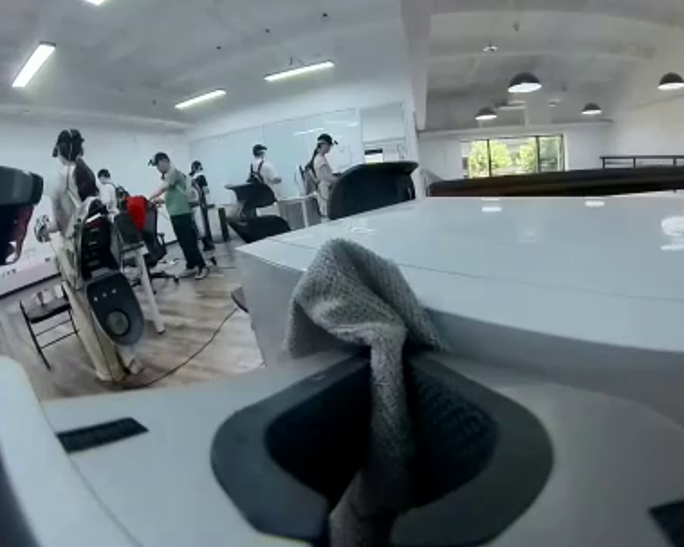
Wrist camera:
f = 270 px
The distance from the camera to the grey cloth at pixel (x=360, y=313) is 110 millimeters.
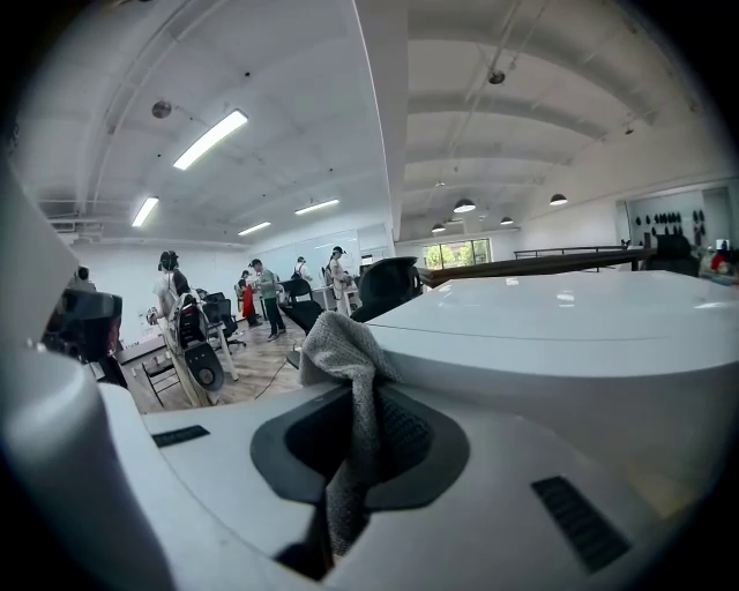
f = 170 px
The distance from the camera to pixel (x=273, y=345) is 2952 millimeters.
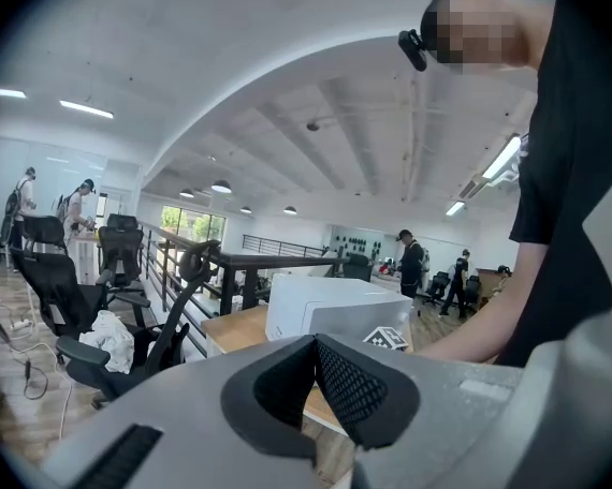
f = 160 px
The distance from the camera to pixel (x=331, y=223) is 5836 millimeters.
